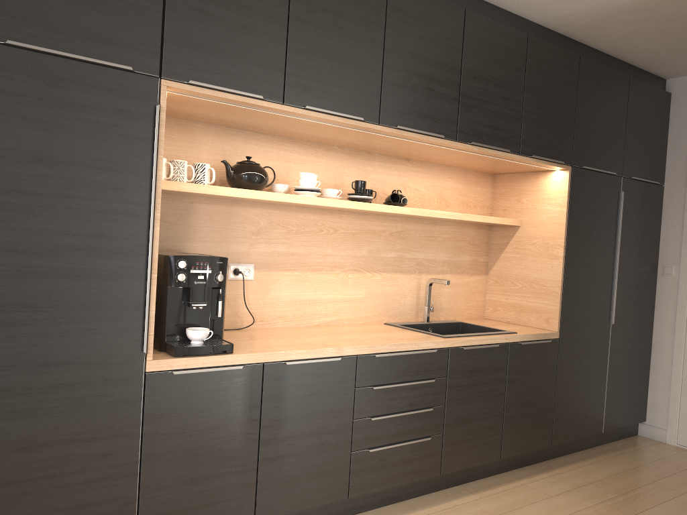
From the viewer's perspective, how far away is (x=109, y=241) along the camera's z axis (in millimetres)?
2114

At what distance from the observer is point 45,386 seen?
2.02 metres

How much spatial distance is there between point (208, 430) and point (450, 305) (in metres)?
2.10

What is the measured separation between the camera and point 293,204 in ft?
10.2

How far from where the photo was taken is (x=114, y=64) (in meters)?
2.07

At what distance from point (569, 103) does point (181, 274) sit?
264cm

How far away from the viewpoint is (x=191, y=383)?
2330mm

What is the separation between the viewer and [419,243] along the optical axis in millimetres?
3818

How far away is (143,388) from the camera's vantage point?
222 cm

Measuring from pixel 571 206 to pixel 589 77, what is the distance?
838mm

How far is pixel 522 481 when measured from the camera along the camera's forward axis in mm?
3476

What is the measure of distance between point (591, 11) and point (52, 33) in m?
2.76

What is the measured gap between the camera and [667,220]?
443cm

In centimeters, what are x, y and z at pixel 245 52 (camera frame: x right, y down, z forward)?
(-39, -82, 238)

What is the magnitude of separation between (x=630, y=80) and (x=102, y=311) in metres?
3.72

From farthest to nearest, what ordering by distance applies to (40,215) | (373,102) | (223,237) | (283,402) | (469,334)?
(469,334), (223,237), (373,102), (283,402), (40,215)

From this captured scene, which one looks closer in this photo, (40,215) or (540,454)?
(40,215)

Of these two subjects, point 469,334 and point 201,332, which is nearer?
point 201,332

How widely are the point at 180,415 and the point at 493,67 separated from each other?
2.40 m

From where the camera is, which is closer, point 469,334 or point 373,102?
point 373,102

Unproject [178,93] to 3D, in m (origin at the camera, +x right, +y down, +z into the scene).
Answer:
(-0.64, -0.64, 2.31)

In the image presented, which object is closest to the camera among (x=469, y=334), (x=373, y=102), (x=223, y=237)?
(x=373, y=102)

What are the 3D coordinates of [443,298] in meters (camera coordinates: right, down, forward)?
(0.67, 0.28, 3.97)
